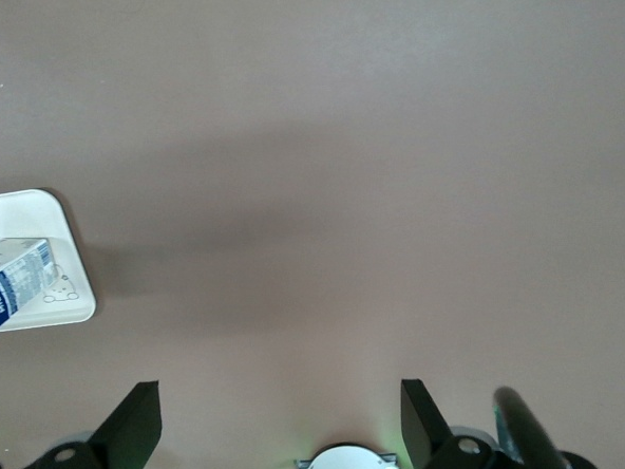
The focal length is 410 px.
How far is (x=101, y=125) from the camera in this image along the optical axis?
0.556 metres

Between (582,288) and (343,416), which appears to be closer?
(582,288)

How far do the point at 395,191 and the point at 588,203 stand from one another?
271 mm

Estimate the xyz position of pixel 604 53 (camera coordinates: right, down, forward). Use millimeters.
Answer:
(360, -224, 507)

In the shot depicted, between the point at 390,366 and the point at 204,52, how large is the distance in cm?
54.6

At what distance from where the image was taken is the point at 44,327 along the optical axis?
0.672 metres

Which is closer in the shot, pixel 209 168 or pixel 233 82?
pixel 233 82

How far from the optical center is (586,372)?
26.22 inches

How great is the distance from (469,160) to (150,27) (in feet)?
1.475

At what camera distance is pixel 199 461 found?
76.3 centimetres

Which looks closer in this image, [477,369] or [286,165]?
[286,165]

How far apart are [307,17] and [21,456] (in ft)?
3.069

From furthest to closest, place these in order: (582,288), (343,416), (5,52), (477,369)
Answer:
(343,416)
(477,369)
(582,288)
(5,52)

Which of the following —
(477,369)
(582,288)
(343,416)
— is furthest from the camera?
(343,416)

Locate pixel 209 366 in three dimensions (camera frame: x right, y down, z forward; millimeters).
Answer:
(-175, 223, 686)

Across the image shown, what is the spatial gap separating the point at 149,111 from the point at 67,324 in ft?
1.272

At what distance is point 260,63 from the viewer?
523 mm

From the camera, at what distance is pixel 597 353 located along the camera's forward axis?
2.142ft

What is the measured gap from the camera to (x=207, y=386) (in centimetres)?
70.0

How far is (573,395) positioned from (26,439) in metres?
0.993

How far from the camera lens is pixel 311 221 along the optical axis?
1.946ft

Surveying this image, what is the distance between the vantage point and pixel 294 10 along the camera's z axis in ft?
1.643

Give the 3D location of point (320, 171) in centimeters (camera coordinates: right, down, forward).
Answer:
(1.1, -8.7, 56.8)
